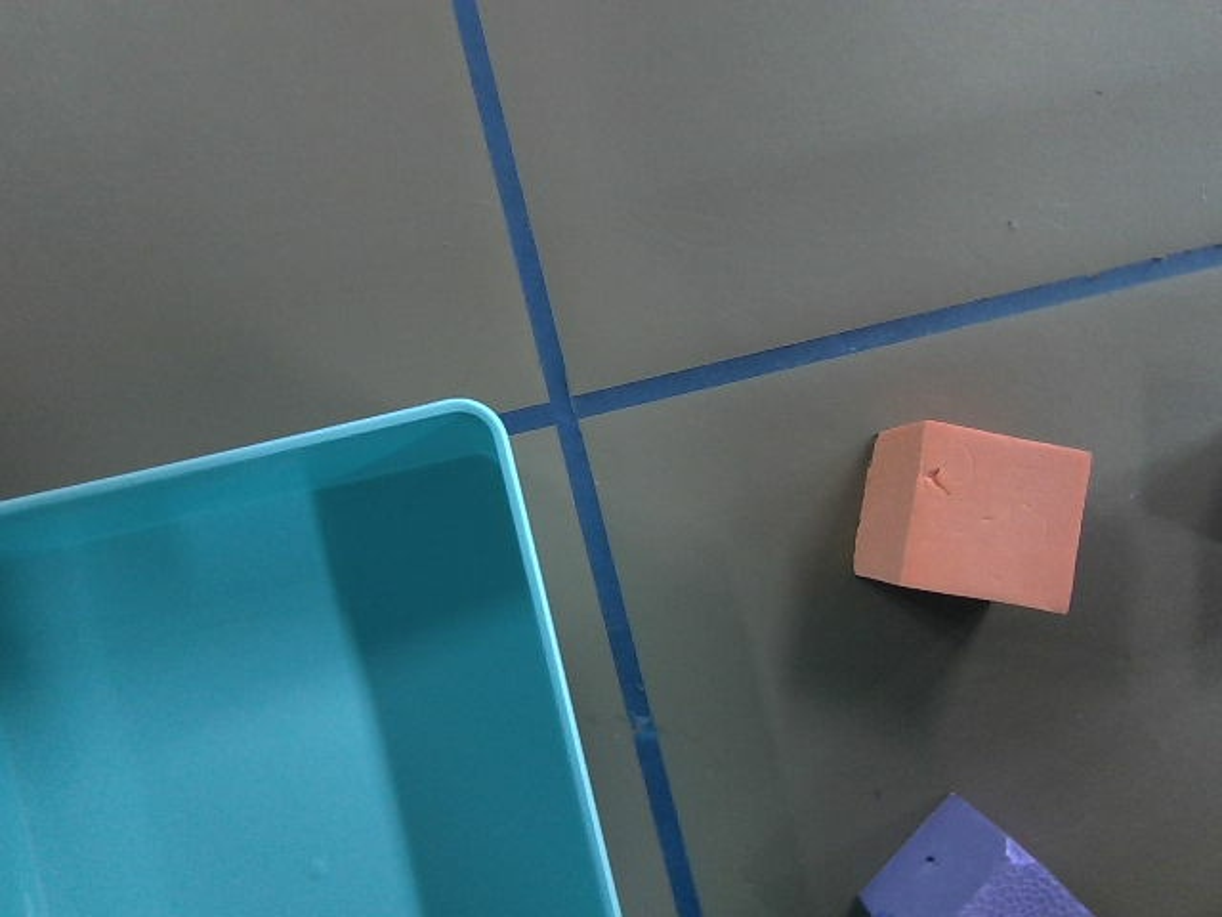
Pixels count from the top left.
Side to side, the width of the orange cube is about 7.9 cm.
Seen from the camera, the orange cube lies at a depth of 32.1 cm.
